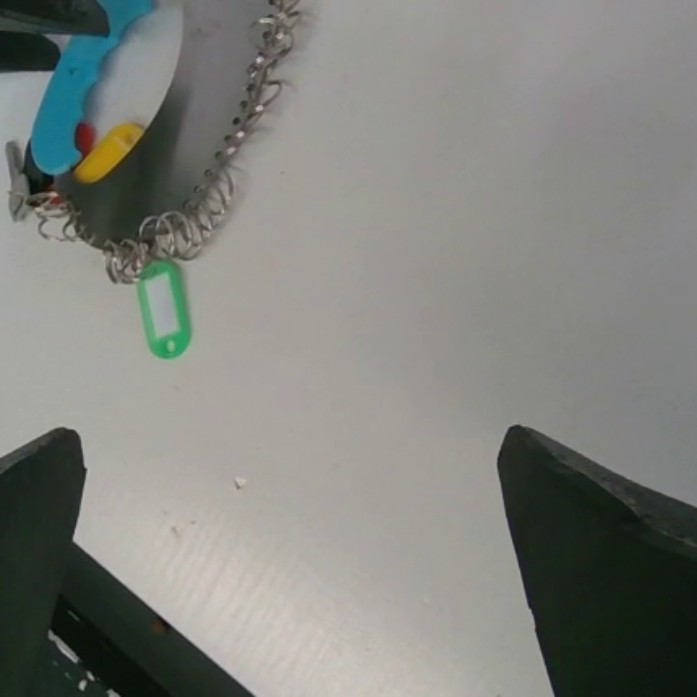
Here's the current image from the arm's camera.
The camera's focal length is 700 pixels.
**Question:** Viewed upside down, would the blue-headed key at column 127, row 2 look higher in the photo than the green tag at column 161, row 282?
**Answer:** No.

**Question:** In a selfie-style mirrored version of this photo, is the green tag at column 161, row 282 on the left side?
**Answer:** No.

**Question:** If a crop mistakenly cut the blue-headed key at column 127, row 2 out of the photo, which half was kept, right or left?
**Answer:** Right.

